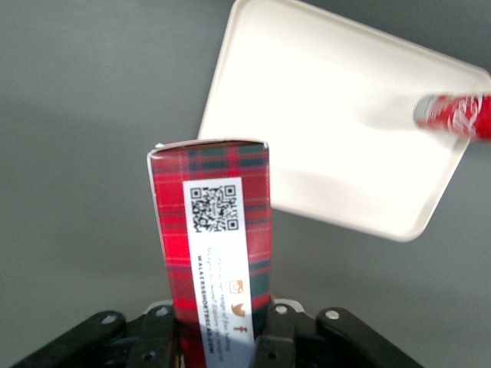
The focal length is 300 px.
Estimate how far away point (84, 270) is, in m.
0.476
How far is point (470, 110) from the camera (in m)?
0.329
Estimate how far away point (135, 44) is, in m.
0.379
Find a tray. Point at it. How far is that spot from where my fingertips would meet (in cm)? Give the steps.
Where the fingertips would meet: pixel (225, 283), depth ~ 16.3 cm
Tray: pixel (311, 82), depth ~ 40.4 cm
Forward = object depth - fingertip depth = 40.4 - 16.3 = 24.1 cm
Right of the fingertips ~ 9.9 cm
Down from the fingertips ~ -19.6 cm
Straight-line distance = sqrt(forward**2 + right**2 + down**2) = sqrt(24.1**2 + 9.9**2 + (-19.6)**2) = 32.6 cm
